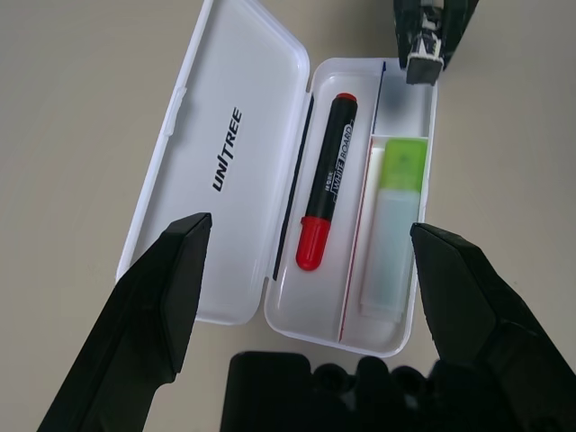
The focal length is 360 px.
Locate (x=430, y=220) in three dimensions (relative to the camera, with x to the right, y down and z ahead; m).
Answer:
(0.089, 0.002, 0.220)

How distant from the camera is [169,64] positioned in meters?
0.321

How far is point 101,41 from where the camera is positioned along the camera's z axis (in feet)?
1.165

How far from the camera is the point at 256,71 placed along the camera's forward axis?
233mm

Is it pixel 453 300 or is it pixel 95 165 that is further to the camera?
pixel 95 165

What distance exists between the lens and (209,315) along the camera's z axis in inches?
8.01

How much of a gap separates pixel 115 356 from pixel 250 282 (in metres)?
0.158

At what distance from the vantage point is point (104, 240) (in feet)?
0.904

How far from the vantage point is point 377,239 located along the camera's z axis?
0.221 meters

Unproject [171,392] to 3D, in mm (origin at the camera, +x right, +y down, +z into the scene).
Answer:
(-76, 114, 230)

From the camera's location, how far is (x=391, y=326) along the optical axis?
20.5 centimetres

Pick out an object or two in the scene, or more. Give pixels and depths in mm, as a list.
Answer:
- translucent stick [382, 262]: 216 mm
- red marker [328, 184]: 232 mm

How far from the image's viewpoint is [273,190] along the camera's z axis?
0.240 m

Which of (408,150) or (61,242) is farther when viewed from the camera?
(61,242)

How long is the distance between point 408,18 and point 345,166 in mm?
96

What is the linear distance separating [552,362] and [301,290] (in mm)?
166

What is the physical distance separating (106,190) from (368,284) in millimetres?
221

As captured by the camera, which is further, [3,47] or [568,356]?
[3,47]
